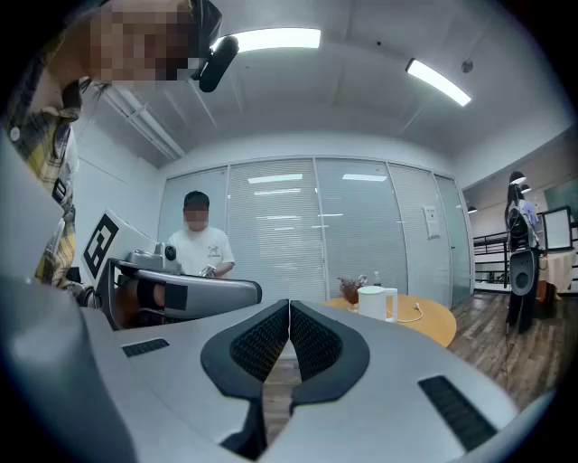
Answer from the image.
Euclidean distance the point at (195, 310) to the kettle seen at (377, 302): 0.68 meters.
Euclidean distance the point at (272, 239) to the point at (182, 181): 1.49 meters.
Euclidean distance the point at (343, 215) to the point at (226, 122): 2.20 meters.
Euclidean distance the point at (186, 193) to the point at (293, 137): 1.60 meters.
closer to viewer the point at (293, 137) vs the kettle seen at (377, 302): The kettle seen at (377, 302).
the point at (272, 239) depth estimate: 1.40 meters.
